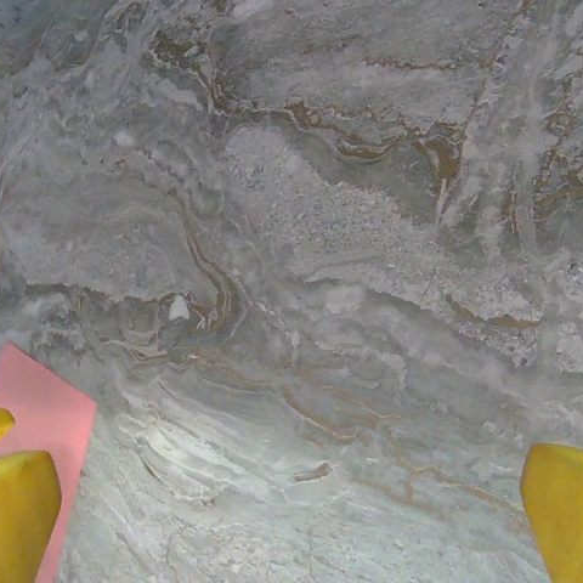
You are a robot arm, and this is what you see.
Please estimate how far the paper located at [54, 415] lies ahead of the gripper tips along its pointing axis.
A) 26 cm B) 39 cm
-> A
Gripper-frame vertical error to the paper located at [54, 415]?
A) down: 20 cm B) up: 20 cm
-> A
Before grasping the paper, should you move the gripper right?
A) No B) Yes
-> A
